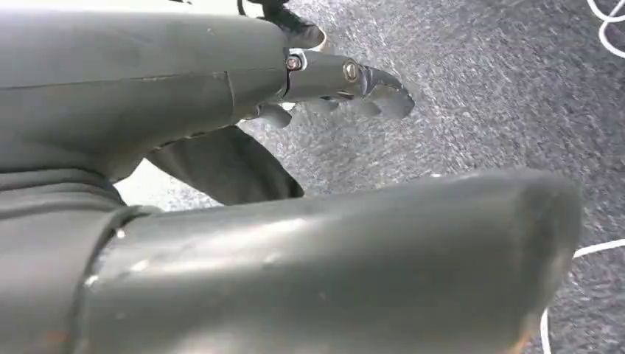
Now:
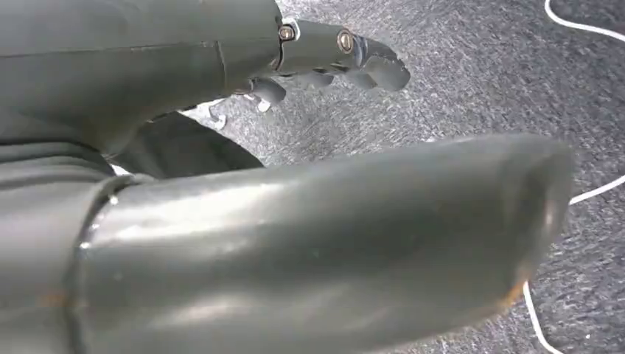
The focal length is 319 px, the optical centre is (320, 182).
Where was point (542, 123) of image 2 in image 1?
[581, 158]
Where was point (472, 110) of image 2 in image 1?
[506, 135]
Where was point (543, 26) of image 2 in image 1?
[594, 54]
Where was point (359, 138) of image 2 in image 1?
[382, 149]
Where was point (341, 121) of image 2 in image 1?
[366, 129]
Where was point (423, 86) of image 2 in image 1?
[455, 104]
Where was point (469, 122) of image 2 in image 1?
[501, 147]
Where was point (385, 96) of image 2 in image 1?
[413, 110]
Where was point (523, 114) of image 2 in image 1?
[561, 146]
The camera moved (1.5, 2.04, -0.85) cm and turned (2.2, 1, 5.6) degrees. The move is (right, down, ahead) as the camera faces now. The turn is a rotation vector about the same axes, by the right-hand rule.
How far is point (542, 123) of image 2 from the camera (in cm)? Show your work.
Same point in image 1: (581, 158)
Lens distortion: small
Without the rotation = (581, 158) rotated by (-2.2, -1, -5.6) degrees = (568, 146)
Shift in x = 568 - 542 = 26 px
Pixels from centre = 568 - 320 = 248 px
Depth = (focal length * move right - pixels from centre * move ahead) / shift = (319 * 1.5 - 248 * (-0.85)) / 26 = (478.5 - (-210.8)) / 26 = 689.3 / 26 = 26.5 cm
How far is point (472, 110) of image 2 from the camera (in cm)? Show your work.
Same point in image 1: (506, 135)
Lens distortion: small
Without the rotation = (506, 135) rotated by (-2.2, -1, -5.6) degrees = (493, 130)
Shift in x = 493 - 472 = 21 px
Pixels from centre = 493 - 320 = 173 px
Depth = (focal length * move right - pixels from centre * move ahead) / shift = (319 * 1.5 - 173 * (-0.85)) / 21 = (478.5 - (-147.05)) / 21 = 625.55 / 21 = 29.8 cm
